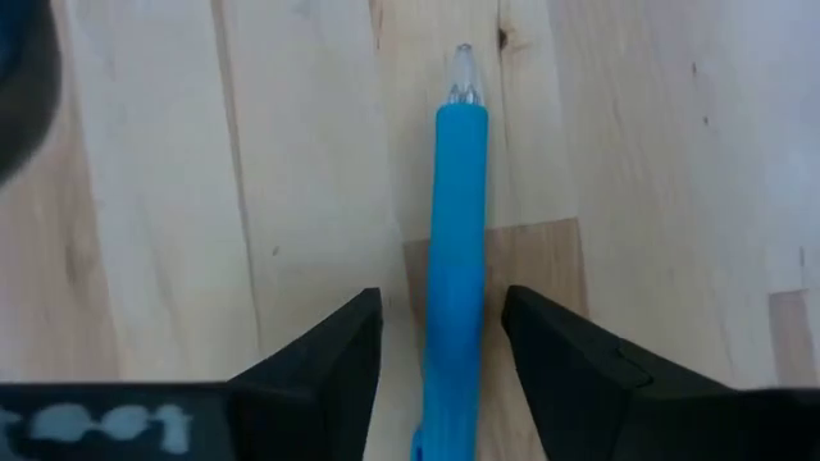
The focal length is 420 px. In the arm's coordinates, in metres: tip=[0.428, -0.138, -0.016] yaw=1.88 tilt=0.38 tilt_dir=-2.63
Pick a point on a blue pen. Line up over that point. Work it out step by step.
Blue pen: pixel (458, 243)
Spot straight below the gripper: (451, 307)
Error right in the picture ≈ 0.001 m
Error up in the picture ≈ 0.016 m
Picture right, in the arm's axes = (cos(yaw), sin(yaw)) = (cos(1.88), sin(1.88)) = (-0.304, 0.953)
Picture up, in the arm's axes = (-sin(yaw), cos(yaw)) = (-0.953, -0.304)
Move = error right × picture right + error up × picture up = 0.001 × (-0.304, 0.953) + 0.016 × (-0.953, -0.304) = (-0.016, -0.004) m
Target = tip + move = (0.428, -0.138) + (-0.016, -0.004) = (0.412, -0.142) m
Distance to move = √((-0.016)² + (-0.004)²) = 0.016 m
Lined up to begin with (within 0.02 m)? 0.016 < 0.02, so yes
